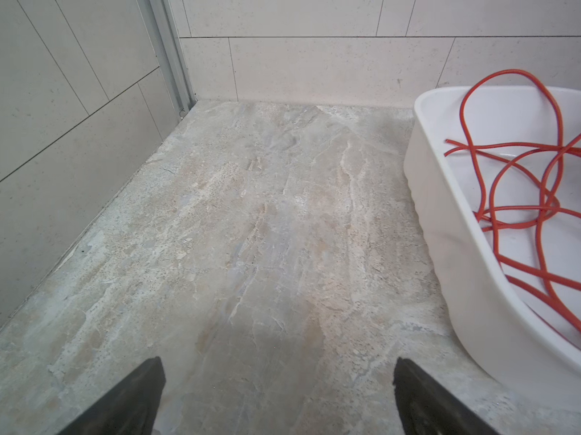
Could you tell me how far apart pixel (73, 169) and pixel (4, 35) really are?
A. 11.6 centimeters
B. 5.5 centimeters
A
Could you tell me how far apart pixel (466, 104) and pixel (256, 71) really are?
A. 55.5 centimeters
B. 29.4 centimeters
B
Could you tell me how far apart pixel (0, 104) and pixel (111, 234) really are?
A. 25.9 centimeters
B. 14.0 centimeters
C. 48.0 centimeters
B
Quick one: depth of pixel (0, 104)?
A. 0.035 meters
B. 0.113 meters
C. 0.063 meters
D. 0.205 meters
D
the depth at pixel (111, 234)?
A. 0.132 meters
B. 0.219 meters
B
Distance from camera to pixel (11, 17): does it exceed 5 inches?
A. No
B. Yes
B
